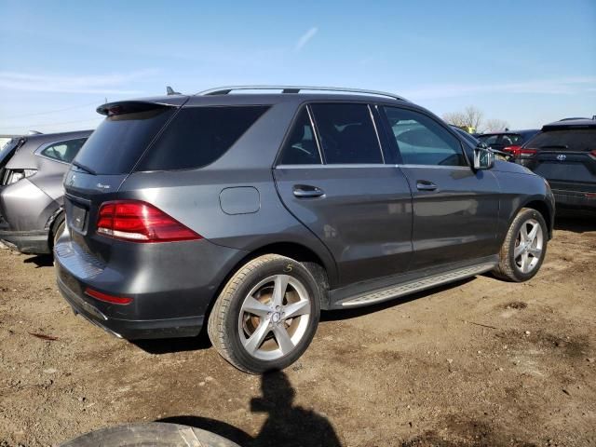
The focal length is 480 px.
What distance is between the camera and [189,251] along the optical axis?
269 centimetres

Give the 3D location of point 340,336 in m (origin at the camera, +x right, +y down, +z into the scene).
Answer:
(0.32, 0.86, 3.66)

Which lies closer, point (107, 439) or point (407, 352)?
point (107, 439)

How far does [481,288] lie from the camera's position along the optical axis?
4.82 metres

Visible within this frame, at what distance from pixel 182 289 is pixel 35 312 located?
2.22m

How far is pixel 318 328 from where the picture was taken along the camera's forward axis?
12.6ft

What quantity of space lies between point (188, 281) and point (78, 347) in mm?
1346

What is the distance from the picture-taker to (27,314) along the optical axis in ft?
13.5

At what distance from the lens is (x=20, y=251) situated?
500cm

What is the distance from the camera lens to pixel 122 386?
9.66 feet

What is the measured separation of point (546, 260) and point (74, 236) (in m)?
5.23

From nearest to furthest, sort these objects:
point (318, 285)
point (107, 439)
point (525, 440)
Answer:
1. point (107, 439)
2. point (525, 440)
3. point (318, 285)

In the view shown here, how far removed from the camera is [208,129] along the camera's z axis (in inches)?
115

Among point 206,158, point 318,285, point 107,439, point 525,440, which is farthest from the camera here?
point 318,285

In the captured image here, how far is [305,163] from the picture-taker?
128 inches

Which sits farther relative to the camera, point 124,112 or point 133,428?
point 124,112

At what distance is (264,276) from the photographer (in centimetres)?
296

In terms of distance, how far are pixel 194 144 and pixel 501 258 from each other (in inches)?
132

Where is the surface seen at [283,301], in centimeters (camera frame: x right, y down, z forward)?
(-10, 52, 322)

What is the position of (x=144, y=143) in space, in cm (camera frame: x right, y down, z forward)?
(-90, -47, 281)

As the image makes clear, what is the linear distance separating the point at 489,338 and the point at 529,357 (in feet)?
1.14

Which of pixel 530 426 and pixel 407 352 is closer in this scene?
pixel 530 426

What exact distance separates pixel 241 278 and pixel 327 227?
2.33 ft
